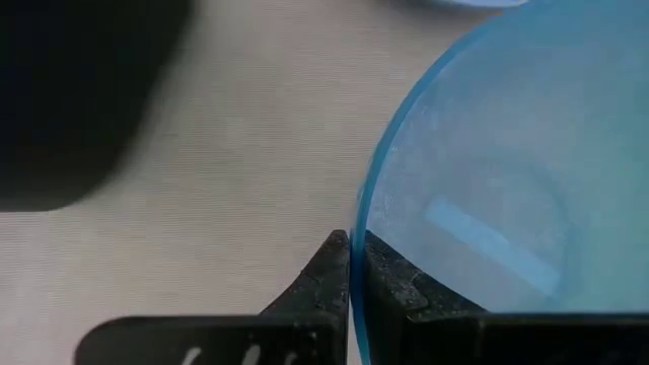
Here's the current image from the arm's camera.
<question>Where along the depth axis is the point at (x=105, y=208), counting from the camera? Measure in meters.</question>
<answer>0.165 m</answer>
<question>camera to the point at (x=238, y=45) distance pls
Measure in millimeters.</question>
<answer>176 mm</answer>
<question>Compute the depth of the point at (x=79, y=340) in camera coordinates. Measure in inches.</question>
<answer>6.4 in</answer>
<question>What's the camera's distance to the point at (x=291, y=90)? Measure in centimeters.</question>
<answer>17.9 cm</answer>
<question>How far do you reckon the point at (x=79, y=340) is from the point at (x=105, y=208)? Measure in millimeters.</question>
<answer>66 mm</answer>
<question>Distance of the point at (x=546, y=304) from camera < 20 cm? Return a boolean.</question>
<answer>True</answer>
